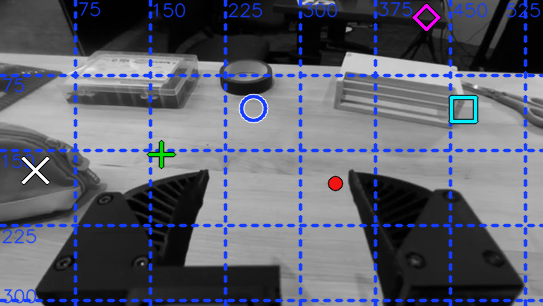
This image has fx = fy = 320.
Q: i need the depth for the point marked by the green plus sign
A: Approximately 431 millimetres.
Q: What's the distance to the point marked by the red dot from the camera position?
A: I'd estimate 390 millimetres.
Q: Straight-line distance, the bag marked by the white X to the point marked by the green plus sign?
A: Roughly 140 millimetres in a straight line.
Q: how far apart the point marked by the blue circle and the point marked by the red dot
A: It comes to 199 millimetres.
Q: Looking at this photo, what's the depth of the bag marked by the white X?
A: Roughly 329 millimetres.
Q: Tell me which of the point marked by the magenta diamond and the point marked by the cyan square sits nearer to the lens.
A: The point marked by the cyan square is closest.
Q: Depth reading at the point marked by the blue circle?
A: That's 516 millimetres.
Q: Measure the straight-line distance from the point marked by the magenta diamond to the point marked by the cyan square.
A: About 935 millimetres.
